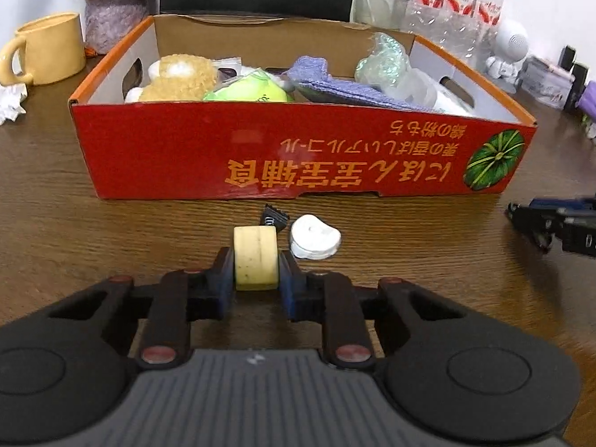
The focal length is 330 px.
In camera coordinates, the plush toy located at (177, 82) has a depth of 8.9 in.
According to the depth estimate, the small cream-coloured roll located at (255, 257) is 5.5 in from the camera.
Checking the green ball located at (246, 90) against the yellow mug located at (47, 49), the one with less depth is the green ball.
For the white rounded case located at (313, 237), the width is 1.2 in.
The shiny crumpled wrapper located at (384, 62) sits 12.2 in from the camera.
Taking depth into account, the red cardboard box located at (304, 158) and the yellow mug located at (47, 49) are 13.9 in apart.
